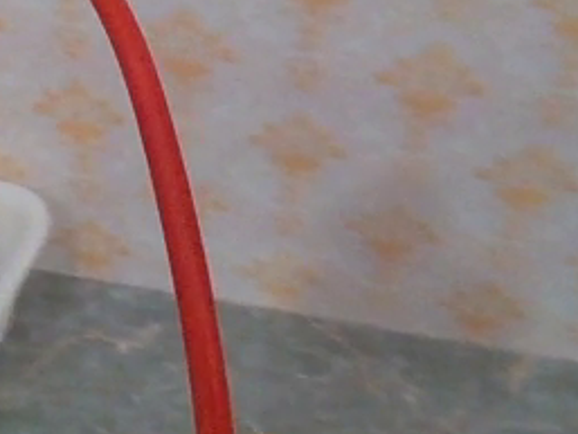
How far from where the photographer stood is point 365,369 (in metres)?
0.637

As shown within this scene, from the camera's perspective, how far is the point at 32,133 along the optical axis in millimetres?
579

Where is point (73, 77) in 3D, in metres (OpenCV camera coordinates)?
(-0.135, -0.087, 0.540)

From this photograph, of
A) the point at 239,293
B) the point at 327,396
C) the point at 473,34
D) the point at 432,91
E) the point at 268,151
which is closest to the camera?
the point at 473,34

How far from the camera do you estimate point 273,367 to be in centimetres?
63.2

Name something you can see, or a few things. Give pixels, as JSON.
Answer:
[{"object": "single red cable", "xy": [151, 104]}]

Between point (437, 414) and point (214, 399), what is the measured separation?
0.562 m

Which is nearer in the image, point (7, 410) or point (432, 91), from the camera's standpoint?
point (432, 91)

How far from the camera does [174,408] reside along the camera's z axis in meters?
0.604

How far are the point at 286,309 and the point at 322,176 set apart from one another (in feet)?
0.454

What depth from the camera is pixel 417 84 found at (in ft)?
1.673

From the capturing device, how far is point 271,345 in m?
0.645

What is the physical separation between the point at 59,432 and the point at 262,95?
259mm

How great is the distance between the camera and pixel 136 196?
606mm

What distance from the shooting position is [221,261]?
0.642 metres

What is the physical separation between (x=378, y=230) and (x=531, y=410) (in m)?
0.166

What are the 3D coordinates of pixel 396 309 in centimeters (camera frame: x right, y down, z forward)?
(7.7, 6.6, 65.0)

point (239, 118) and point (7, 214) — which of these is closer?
point (239, 118)
